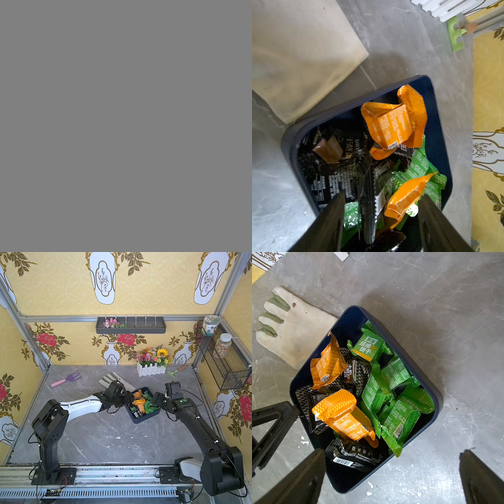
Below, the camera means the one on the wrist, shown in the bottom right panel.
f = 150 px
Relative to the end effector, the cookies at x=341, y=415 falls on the left.
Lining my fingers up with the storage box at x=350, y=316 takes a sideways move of 6.0 cm left.
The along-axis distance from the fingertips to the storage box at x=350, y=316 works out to 18.3 cm.
